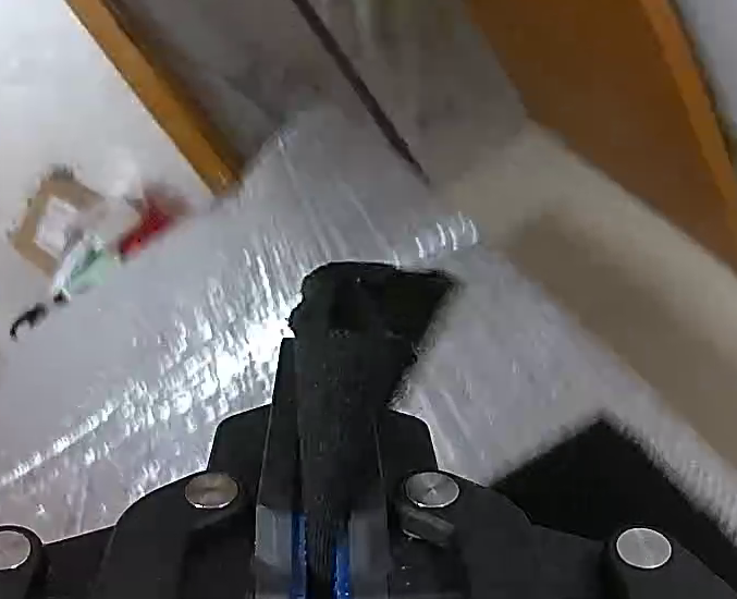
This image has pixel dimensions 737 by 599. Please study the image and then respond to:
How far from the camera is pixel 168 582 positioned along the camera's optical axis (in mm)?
67

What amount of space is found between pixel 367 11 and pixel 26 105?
3.357 feet

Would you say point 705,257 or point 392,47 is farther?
point 392,47

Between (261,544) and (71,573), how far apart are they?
24 mm

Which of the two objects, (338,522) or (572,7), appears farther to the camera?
(572,7)

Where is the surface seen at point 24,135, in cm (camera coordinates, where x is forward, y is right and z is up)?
(175.9, -101.7, 45.5)

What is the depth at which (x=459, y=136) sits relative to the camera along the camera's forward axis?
5.976ft

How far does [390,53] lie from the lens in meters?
1.659

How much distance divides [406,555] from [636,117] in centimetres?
107.9

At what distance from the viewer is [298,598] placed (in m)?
0.073

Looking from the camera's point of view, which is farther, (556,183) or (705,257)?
(556,183)

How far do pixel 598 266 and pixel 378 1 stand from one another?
0.888 m

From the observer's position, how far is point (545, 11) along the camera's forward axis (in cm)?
104.0

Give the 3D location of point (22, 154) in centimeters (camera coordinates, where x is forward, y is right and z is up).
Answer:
(178.5, -103.3, 40.4)

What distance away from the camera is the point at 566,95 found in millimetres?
1206

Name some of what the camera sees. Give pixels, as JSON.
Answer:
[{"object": "black cloth", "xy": [371, 309]}, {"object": "foil", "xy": [137, 391]}]

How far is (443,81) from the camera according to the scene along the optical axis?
1.728 metres

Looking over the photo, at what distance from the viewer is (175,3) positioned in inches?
58.71
